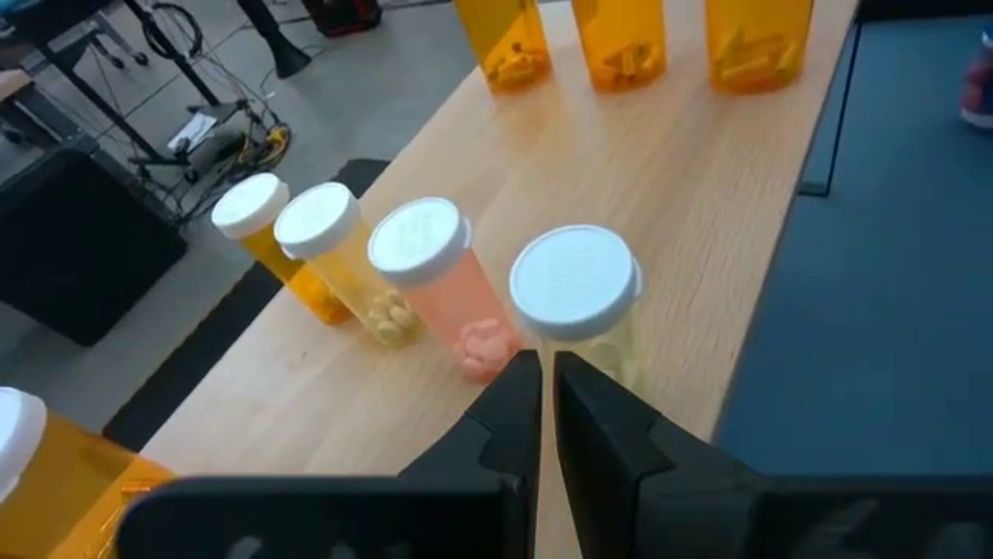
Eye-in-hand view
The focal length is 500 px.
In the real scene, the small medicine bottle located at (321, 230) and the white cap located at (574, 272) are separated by 8 cm, point to point.
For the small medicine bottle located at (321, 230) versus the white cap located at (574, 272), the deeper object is the small medicine bottle.
